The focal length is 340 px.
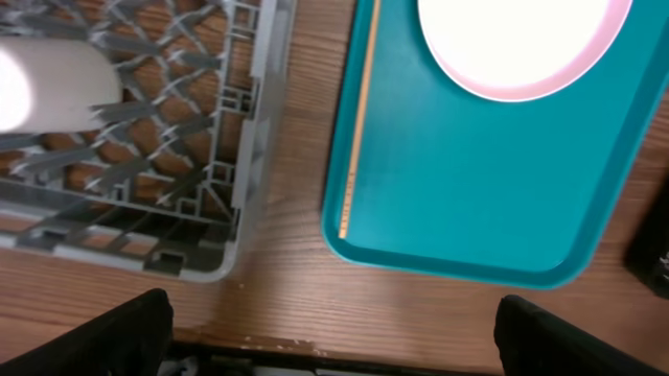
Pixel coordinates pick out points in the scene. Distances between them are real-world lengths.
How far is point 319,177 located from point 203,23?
0.177 meters

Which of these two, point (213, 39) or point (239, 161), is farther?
point (213, 39)

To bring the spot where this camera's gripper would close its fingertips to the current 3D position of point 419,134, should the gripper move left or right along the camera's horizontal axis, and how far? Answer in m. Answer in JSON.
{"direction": "right", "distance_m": 0.085}

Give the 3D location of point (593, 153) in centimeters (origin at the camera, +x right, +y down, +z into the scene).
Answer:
(27.0, -3.8, 35.2)

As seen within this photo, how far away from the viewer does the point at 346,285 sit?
390mm

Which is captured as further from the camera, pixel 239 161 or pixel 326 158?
pixel 326 158

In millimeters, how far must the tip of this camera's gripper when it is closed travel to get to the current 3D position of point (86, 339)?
56

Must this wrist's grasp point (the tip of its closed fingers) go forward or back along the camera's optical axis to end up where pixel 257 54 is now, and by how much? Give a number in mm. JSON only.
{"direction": "forward", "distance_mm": 125}

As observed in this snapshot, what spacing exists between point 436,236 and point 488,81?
16.7 centimetres

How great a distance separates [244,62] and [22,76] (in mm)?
158

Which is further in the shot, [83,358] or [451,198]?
[451,198]

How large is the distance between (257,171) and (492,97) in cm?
22.5

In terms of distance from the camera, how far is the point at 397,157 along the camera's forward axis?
1.136ft

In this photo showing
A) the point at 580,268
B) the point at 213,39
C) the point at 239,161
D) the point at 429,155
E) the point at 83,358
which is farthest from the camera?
the point at 580,268

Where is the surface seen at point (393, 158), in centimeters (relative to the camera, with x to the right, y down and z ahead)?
(5.9, -3.1, 34.7)

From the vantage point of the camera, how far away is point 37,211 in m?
0.290

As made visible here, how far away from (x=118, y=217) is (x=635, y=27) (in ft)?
1.715

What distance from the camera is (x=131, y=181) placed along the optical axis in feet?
1.088

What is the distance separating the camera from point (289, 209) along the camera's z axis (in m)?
0.361

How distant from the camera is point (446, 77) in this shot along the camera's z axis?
326mm

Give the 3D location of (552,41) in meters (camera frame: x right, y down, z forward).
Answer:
(0.201, -0.137, 0.312)

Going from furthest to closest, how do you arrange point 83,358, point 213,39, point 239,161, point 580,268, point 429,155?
point 580,268, point 429,155, point 213,39, point 239,161, point 83,358

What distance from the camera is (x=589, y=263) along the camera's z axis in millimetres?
392

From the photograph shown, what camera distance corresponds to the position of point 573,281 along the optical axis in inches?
15.70

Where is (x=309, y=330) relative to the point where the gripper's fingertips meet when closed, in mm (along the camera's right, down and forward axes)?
(-30, 136, 311)

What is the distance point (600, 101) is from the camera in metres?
0.337

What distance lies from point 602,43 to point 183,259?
0.413 m
